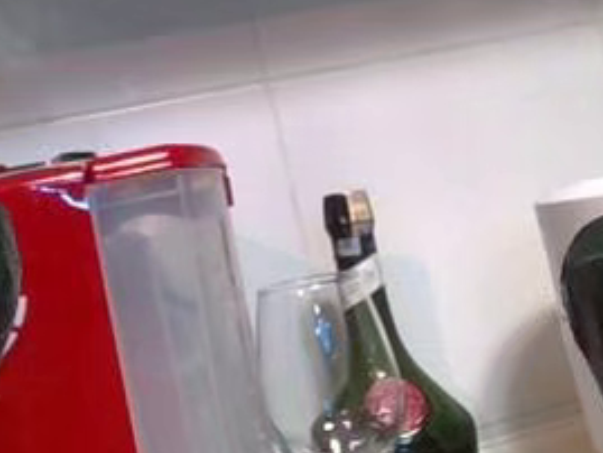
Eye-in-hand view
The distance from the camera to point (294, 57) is 70.0 cm.
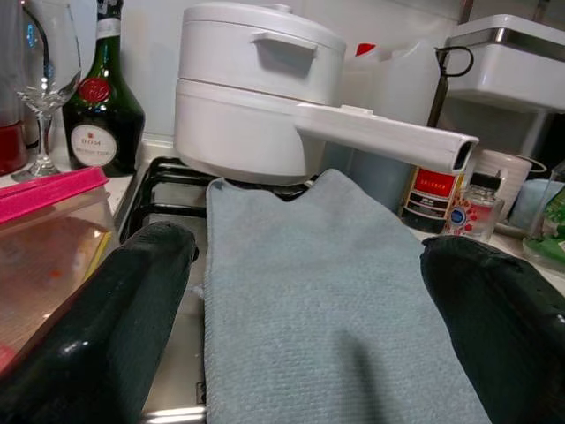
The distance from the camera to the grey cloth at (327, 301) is 17.2 cm.
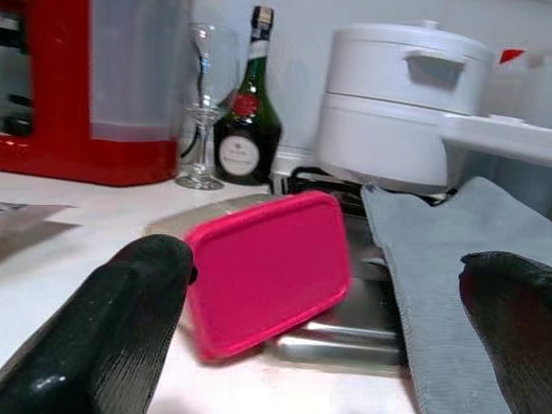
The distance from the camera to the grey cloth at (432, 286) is 22.8 cm.
